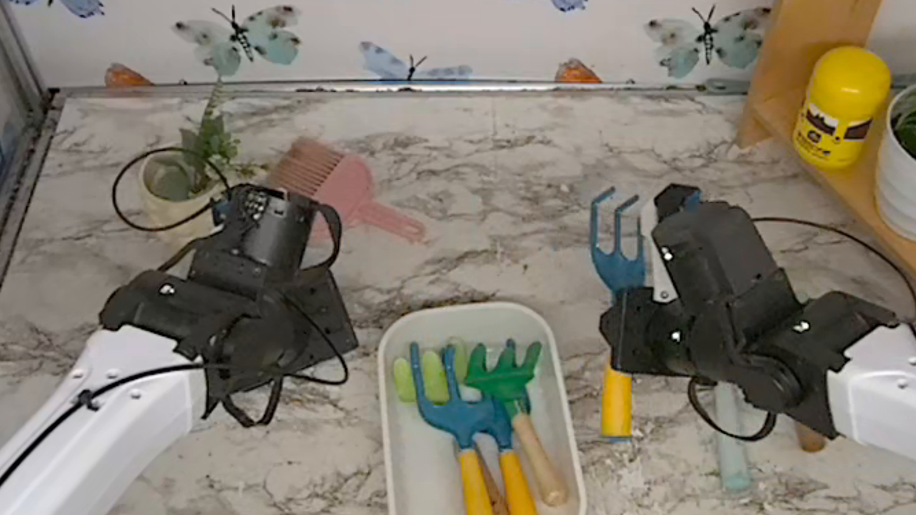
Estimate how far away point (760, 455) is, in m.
0.944
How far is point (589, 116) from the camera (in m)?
1.227
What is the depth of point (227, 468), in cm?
94.0
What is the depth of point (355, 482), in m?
0.931
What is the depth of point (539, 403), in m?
0.973
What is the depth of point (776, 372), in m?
0.626
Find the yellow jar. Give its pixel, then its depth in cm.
(849, 84), 99.5 cm
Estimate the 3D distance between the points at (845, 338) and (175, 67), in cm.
89.2
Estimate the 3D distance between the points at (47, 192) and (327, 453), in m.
0.463
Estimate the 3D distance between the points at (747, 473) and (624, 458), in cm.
10.9
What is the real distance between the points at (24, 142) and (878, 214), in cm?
97.8
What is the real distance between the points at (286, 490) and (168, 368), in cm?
42.1
